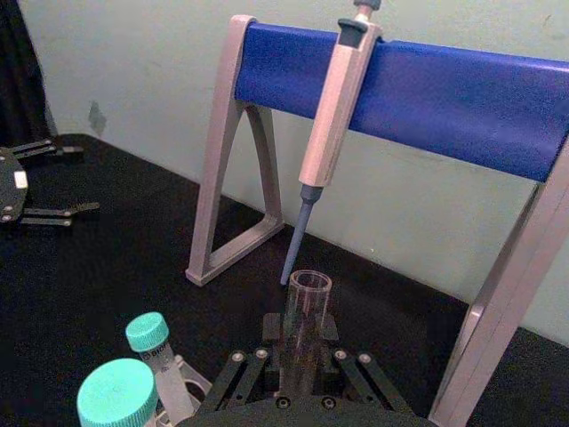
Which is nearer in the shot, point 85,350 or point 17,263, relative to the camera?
point 85,350

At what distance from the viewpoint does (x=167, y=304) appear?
37.5 cm

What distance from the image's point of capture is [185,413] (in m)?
0.213

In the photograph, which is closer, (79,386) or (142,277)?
(79,386)

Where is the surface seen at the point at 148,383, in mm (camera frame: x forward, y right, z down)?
(169, -65, 83)

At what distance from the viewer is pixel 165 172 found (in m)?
0.636

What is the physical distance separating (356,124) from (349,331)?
0.691ft

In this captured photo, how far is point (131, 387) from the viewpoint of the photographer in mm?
166

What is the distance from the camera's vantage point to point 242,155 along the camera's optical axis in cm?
53.0

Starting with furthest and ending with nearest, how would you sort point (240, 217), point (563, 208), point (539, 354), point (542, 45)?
point (240, 217) > point (539, 354) > point (542, 45) > point (563, 208)

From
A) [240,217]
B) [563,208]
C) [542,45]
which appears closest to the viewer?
[563,208]

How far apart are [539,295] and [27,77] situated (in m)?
1.005

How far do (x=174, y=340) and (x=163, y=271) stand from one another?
104mm

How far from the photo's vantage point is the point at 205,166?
0.357 metres

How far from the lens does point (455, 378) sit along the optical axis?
0.848ft

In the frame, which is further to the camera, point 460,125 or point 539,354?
point 539,354

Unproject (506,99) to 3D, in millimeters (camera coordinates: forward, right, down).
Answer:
(214, 138, -71)

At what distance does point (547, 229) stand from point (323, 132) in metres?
0.154

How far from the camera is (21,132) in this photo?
80.8 cm

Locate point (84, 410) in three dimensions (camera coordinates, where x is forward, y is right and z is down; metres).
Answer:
(0.155, -0.089, 0.088)

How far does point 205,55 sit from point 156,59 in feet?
0.367

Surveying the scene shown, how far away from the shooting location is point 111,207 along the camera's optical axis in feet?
1.732

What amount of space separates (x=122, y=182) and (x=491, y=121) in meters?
0.554
